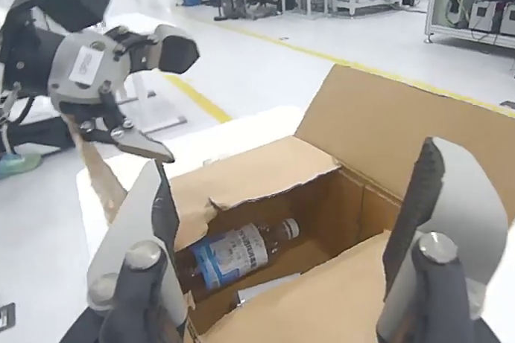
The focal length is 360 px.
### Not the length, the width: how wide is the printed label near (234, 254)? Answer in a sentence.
In reality, the printed label near (234, 254) is 6.0 centimetres wide.

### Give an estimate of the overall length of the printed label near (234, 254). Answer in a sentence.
The physical length of the printed label near (234, 254) comes to roughly 8.9 centimetres.

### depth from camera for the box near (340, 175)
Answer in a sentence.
From the lens, the box near (340, 175) is about 44.7 centimetres away.

